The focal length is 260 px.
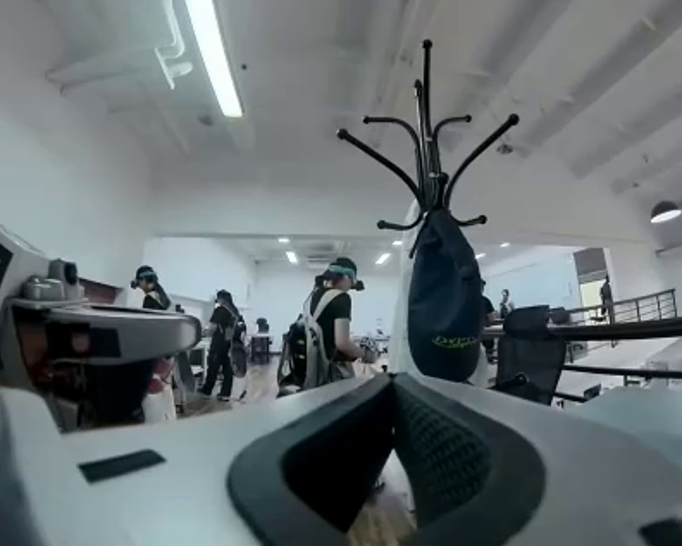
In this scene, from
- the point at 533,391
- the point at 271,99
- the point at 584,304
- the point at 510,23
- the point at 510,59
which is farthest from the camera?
the point at 584,304

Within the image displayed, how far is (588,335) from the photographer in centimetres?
90.2

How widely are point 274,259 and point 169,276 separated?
1.928 m

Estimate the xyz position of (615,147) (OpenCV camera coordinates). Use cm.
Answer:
(414.2, -190.6, 235.1)

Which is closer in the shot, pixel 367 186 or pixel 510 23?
pixel 510 23

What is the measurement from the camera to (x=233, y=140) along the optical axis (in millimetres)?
3077

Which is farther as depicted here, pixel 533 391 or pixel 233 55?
pixel 233 55

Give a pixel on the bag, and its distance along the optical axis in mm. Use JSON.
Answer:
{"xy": [443, 300], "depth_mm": 371}

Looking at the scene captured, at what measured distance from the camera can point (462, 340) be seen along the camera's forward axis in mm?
355

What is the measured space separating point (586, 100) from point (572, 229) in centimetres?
217.4

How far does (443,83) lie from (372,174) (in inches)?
59.25

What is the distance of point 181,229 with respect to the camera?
3318 mm

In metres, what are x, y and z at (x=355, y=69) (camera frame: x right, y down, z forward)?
(0.071, -2.001, 2.152)

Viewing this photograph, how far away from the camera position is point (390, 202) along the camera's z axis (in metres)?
3.417

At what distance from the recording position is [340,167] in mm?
3398

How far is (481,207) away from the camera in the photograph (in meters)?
3.331

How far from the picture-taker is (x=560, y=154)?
9.697 ft

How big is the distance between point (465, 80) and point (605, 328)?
8.763 feet
